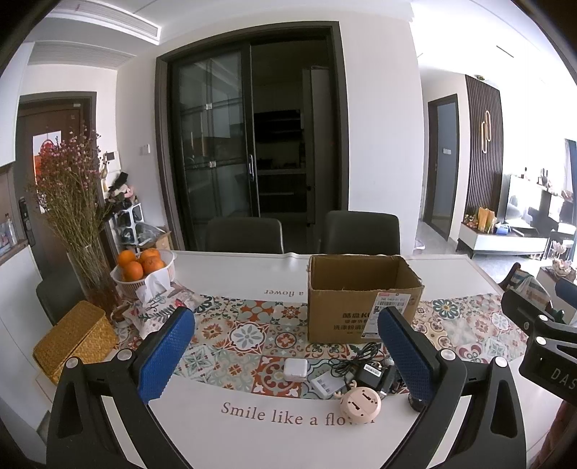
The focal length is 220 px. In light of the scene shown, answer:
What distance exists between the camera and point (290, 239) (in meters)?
2.827

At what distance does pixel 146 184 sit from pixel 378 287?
207.8cm

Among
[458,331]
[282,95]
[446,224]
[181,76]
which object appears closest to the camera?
[458,331]

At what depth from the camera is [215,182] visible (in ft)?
5.889

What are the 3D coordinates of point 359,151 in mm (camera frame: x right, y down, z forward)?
(524, -671, 1424)

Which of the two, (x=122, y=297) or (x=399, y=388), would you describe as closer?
(x=399, y=388)

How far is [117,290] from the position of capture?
0.618 meters

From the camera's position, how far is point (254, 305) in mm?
608

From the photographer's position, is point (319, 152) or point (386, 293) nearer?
point (386, 293)

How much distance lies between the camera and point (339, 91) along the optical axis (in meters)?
1.255

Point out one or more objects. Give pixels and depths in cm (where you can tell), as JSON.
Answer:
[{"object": "white adapter", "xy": [324, 385], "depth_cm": 35.7}, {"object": "tissue pouch", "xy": [159, 306], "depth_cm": 49.9}, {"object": "pink round gadget", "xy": [360, 402], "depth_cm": 29.0}, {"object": "table", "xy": [252, 440]}, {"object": "white square charger", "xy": [295, 368], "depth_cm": 37.9}, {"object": "open cardboard box", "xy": [362, 301], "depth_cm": 39.4}]

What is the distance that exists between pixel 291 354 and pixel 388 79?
5.831ft

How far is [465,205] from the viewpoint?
2119mm

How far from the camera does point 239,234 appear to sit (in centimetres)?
96.5

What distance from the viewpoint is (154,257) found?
2.147 ft

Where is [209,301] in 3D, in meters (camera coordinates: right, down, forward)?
(-0.230, 0.168, 0.628)

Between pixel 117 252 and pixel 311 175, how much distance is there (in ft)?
6.704

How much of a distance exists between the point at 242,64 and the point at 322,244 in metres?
1.563
